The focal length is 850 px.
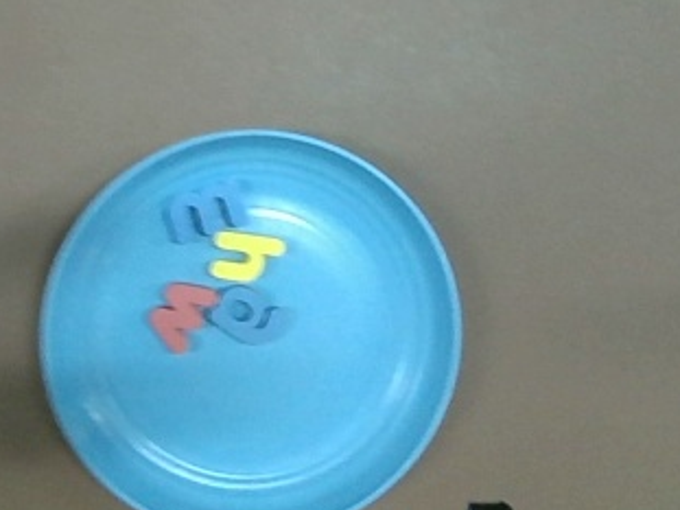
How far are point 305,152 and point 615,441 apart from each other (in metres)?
0.225

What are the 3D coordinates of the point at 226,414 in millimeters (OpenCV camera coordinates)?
(-57, 79, 421)

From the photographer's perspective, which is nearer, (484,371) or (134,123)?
(134,123)

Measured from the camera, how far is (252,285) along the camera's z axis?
0.416 meters

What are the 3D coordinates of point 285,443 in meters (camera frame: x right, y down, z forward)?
(-0.028, 0.093, 0.426)

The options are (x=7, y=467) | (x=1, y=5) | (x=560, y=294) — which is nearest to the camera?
(x=1, y=5)

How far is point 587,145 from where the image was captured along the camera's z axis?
1.428 ft

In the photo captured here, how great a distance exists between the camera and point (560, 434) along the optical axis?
454 mm

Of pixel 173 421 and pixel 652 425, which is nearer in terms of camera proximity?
pixel 173 421

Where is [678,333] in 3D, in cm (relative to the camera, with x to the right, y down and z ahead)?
(17.6, 4.0, 45.7)

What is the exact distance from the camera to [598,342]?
451mm

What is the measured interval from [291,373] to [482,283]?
0.106 m

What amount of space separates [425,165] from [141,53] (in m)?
0.150

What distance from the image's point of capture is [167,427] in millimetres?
417

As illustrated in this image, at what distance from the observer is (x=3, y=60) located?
15.24 inches

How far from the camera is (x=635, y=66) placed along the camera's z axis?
0.433m

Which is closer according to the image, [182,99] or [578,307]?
[182,99]

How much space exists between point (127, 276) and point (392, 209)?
13.2 cm

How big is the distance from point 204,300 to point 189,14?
5.44 inches

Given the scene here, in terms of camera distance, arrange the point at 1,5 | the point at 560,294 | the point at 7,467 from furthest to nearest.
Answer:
the point at 560,294
the point at 7,467
the point at 1,5

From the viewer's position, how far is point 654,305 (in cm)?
45.2

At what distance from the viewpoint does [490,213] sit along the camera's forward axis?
43.3 cm

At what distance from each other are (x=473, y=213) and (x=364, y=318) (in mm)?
76
